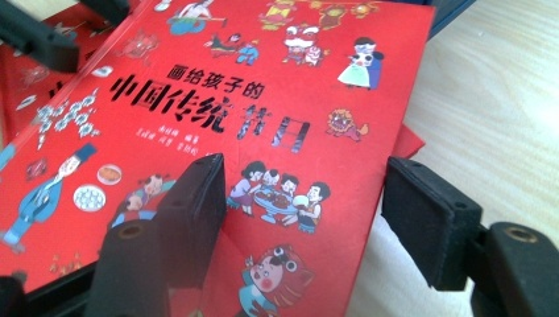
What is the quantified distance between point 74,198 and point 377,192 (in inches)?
4.22

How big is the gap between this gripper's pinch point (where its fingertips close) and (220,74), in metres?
0.06

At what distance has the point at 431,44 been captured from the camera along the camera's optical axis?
0.18 meters

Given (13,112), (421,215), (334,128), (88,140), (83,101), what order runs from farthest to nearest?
(13,112) > (83,101) > (88,140) > (334,128) > (421,215)

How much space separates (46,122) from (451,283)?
0.18 metres

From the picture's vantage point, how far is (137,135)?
119 millimetres

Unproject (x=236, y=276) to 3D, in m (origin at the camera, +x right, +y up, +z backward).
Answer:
(-0.012, -0.035, -0.084)

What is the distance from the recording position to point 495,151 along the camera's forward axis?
0.463ft

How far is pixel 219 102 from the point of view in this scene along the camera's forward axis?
12.8 cm

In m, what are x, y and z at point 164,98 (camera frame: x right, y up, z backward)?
(-0.056, 0.029, -0.140)

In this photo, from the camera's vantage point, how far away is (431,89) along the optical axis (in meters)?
0.16

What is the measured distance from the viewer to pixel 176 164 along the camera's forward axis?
104 millimetres

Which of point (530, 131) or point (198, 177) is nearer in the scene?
point (198, 177)

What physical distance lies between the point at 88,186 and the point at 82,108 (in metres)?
0.06

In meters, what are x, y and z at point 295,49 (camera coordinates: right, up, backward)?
(0.008, 0.050, -0.132)

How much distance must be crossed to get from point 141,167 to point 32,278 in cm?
4.8

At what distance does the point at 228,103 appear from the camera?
12.2cm

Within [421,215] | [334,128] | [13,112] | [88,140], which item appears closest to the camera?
[421,215]

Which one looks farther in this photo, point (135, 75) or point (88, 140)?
point (135, 75)

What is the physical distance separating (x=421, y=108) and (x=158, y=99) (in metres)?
0.14

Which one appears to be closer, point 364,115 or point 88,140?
point 364,115

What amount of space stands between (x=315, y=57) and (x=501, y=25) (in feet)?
0.45

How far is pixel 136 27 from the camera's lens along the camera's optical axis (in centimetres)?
17.3

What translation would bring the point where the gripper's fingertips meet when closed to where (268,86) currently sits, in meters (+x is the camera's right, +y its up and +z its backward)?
(-0.013, 0.036, -0.007)

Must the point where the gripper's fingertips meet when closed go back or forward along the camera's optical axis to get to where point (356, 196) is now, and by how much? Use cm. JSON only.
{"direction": "back", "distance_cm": 2.3}

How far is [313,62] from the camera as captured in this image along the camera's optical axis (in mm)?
123

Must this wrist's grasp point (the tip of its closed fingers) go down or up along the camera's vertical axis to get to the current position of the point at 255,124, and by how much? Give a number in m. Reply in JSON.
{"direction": "up", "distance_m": 0.019}
